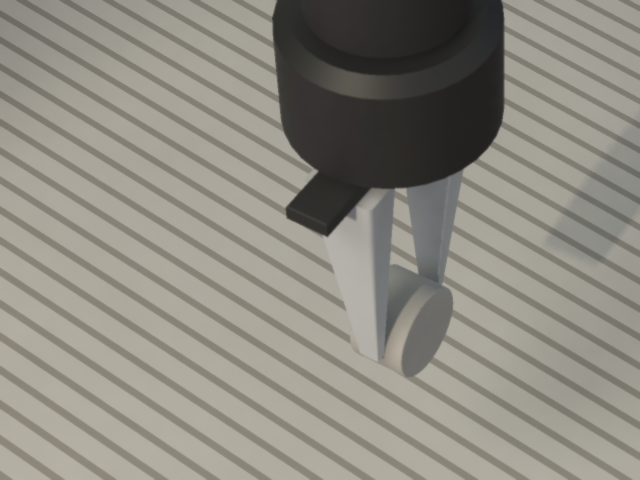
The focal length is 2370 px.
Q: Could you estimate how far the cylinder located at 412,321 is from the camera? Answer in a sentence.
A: The distance between the lens and the cylinder located at 412,321 is 80.5 centimeters.
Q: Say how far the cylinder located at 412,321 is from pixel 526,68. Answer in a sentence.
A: The distance of the cylinder located at 412,321 from pixel 526,68 is about 27.1 centimeters.
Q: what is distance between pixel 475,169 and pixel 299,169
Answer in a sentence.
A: The direct distance between pixel 475,169 and pixel 299,169 works out to 7.5 centimeters.
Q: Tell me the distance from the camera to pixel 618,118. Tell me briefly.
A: By my estimate, pixel 618,118 is 103.0 centimeters from the camera.
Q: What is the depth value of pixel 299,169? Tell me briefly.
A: From the lens, pixel 299,169 is about 100.7 centimeters away.
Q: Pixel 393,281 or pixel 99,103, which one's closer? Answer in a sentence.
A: Between pixel 393,281 and pixel 99,103, the nearer to the camera turns out to be pixel 393,281.
